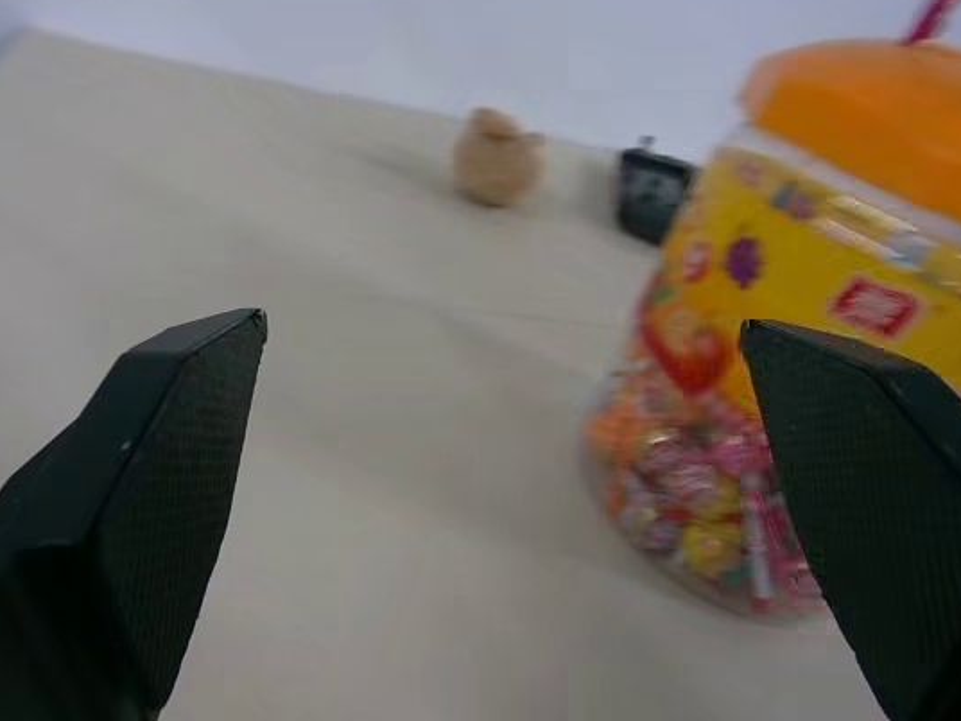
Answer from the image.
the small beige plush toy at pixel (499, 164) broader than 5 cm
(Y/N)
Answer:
Y
